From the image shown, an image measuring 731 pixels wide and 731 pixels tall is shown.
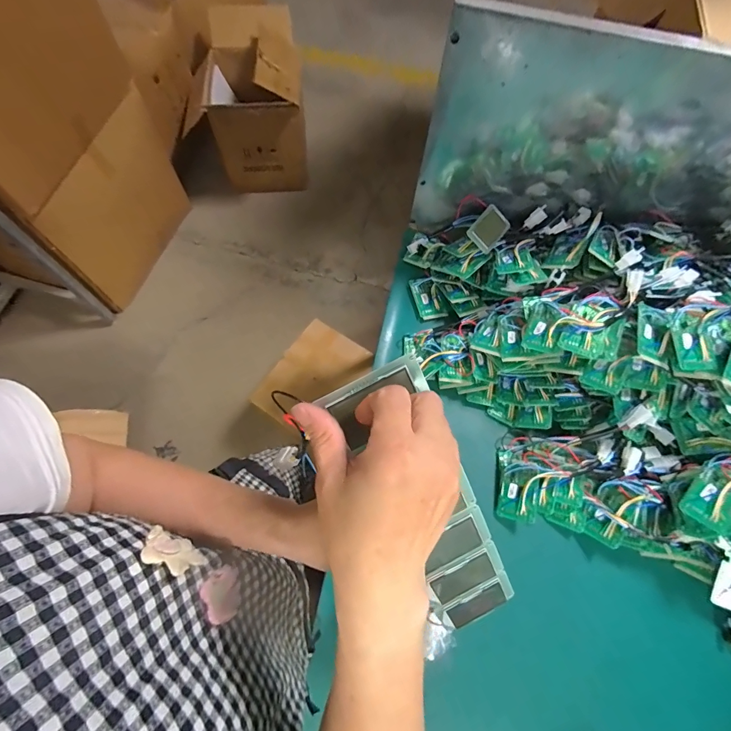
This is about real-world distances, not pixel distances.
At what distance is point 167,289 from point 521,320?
1.428m

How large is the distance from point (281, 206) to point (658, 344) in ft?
5.912

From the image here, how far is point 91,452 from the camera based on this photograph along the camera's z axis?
0.988 feet

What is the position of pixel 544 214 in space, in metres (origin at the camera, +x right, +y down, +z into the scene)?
(0.288, -0.243, 0.597)

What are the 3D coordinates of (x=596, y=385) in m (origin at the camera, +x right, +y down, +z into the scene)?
(0.315, 0.028, 0.507)

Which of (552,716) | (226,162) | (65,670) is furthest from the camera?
(226,162)

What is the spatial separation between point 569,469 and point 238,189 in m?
1.868

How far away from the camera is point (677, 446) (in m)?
0.524

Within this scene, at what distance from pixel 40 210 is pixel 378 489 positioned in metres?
1.341

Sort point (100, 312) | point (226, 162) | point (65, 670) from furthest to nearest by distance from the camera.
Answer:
1. point (226, 162)
2. point (100, 312)
3. point (65, 670)

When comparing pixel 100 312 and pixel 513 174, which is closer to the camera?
pixel 513 174

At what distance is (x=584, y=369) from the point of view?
0.521m

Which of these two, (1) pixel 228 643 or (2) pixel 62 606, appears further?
(1) pixel 228 643

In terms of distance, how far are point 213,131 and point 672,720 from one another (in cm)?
196.4

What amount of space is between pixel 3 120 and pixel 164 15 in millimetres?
1014

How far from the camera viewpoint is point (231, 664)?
0.835 ft

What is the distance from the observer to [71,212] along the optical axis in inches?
43.02

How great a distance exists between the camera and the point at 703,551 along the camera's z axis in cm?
49.9

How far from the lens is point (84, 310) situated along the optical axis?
144.5cm

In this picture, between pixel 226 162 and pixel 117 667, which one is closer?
pixel 117 667

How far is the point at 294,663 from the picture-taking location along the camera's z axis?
36.7cm

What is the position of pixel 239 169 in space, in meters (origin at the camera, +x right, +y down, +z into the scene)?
(-0.562, -0.876, 1.655)

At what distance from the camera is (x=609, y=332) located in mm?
494
